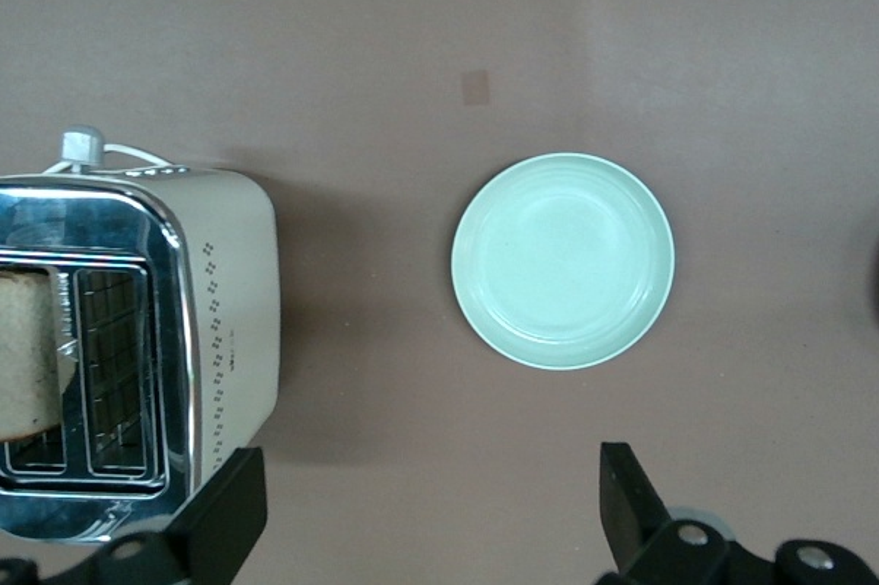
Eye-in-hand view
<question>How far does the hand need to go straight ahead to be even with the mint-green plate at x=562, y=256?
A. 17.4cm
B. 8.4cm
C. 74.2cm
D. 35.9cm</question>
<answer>D. 35.9cm</answer>
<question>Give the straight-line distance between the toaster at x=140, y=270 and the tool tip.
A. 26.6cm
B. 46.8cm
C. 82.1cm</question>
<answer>A. 26.6cm</answer>
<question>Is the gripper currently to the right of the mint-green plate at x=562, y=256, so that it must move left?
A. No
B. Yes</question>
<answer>A. No</answer>
